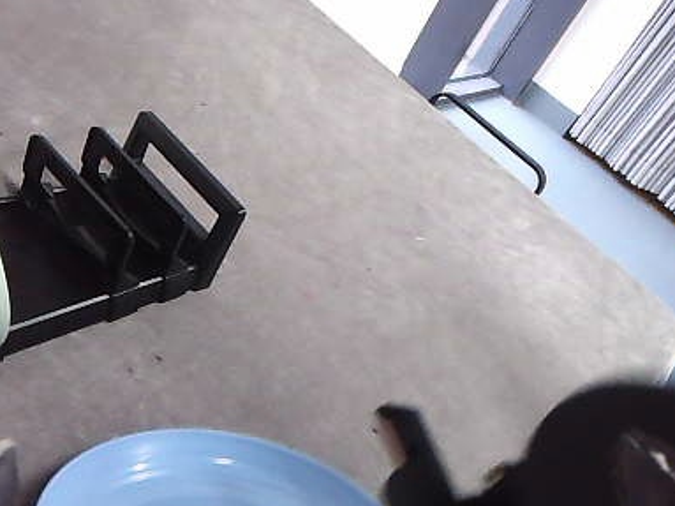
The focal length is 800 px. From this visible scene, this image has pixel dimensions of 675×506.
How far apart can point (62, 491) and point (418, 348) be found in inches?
13.59

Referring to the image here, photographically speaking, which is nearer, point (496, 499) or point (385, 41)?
point (496, 499)

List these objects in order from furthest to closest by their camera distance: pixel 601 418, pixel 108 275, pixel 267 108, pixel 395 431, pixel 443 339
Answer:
pixel 267 108 → pixel 443 339 → pixel 108 275 → pixel 395 431 → pixel 601 418

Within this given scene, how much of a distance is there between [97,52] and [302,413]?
44.1 centimetres

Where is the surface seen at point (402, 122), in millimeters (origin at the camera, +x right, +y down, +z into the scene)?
(81, -163, 1005)

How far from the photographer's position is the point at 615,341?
848 millimetres

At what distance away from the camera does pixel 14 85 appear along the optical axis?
68.8 cm

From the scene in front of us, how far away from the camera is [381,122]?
3.197 feet

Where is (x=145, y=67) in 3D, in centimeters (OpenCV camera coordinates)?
(-19.4, -18.7, 81.1)

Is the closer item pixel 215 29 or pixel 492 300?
pixel 492 300

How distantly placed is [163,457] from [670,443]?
1.039 ft

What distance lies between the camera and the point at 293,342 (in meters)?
0.613

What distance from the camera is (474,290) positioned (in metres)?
0.794

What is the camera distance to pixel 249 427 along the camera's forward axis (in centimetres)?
53.2

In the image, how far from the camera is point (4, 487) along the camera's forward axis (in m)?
0.117

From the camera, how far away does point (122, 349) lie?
1.738ft

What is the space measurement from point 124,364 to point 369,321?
0.748 feet

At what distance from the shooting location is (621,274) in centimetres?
97.6

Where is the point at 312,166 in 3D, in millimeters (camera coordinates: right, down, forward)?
(-25, -89, 822)

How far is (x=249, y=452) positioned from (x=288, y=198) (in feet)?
1.076

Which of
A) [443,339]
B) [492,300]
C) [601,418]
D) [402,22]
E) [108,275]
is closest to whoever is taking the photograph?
[601,418]

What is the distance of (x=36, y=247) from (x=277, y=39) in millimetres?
549

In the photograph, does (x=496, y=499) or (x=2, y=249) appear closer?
(x=496, y=499)
